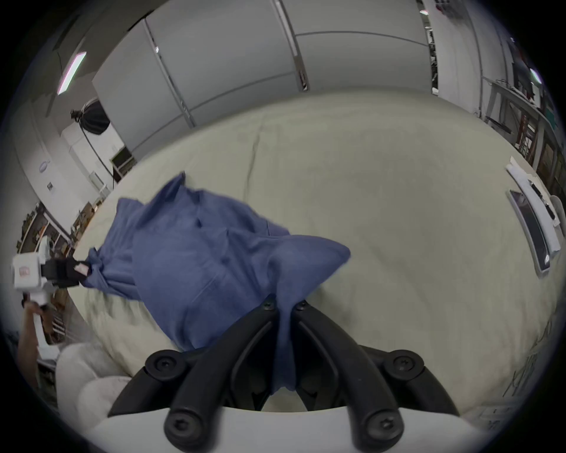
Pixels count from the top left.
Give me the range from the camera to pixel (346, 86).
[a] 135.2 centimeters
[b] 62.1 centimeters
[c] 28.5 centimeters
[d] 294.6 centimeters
b
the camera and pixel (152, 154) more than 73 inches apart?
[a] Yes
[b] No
b
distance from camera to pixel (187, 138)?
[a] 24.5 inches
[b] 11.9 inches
a
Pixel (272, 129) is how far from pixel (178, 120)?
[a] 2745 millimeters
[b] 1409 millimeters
b
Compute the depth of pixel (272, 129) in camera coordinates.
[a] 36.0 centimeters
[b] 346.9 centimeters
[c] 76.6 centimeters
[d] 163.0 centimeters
a
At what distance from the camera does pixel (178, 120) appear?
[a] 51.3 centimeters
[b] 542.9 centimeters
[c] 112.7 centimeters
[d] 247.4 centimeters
c
